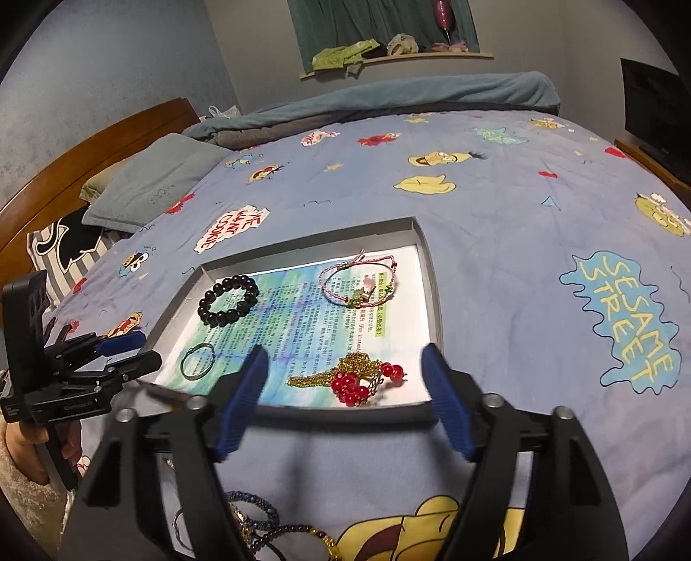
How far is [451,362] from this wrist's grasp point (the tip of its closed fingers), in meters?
0.087

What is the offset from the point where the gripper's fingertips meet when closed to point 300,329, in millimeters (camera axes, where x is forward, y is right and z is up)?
(106, -38, -5)

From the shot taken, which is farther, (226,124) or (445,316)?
(226,124)

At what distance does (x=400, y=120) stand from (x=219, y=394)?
101.2cm

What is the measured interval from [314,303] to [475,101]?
3.497 ft

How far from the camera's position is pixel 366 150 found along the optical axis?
2.016 feet

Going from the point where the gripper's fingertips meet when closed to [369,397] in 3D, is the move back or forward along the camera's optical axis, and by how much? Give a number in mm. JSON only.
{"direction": "forward", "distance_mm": 34}

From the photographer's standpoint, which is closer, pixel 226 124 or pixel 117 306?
pixel 117 306

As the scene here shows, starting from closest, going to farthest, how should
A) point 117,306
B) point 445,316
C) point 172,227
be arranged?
point 445,316 < point 117,306 < point 172,227

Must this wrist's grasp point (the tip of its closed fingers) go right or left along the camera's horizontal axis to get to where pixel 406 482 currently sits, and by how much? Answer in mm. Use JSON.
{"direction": "right", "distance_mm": 36}

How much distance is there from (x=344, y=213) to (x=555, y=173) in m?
0.387

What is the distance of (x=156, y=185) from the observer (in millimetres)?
785

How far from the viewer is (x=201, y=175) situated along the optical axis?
3.020 ft

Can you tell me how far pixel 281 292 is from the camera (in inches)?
11.25

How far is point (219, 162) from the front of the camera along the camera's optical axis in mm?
1028

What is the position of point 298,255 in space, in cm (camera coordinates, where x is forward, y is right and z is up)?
(30.7, -5.0, 3.2)

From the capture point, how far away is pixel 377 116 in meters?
0.960

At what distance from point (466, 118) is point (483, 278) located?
79.7 centimetres

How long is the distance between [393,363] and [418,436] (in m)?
0.059

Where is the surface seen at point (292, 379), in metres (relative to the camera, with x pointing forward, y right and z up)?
(0.196, -0.038, -0.075)

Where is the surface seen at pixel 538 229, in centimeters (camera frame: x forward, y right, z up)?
(24.0, 22.6, 6.2)

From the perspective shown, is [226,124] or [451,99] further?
[226,124]

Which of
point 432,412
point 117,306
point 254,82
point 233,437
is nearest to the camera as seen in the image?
point 233,437

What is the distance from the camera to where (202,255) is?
422 millimetres

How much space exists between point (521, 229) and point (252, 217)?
0.449 metres

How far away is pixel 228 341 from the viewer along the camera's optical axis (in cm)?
25.0

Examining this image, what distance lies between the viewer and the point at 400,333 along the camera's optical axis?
198 mm
